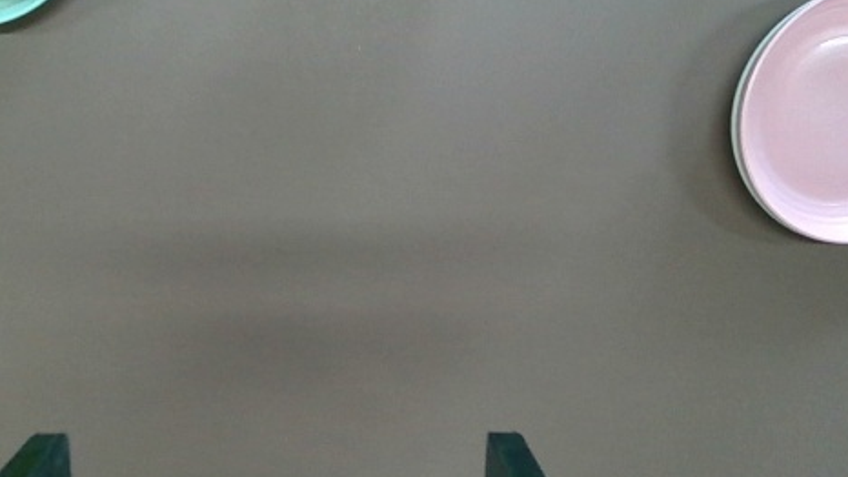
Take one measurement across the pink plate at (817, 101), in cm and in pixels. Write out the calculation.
Physical span: about 18.0 cm
Opposite edges: (816, 0), (816, 237)
Apparent span = 237 - 0 = 237 px
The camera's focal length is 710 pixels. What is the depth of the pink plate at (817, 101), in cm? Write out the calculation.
Depth = focal length * physical span / apparent span = 710 * 18.0 / 237 = 53.9 cm
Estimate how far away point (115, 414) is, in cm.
59.4
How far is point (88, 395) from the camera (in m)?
0.59
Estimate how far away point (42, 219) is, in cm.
57.3
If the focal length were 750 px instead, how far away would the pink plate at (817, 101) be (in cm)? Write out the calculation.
Depth = focal length * physical span / apparent span = 750 * 18.0 / 237 = 57.0 cm
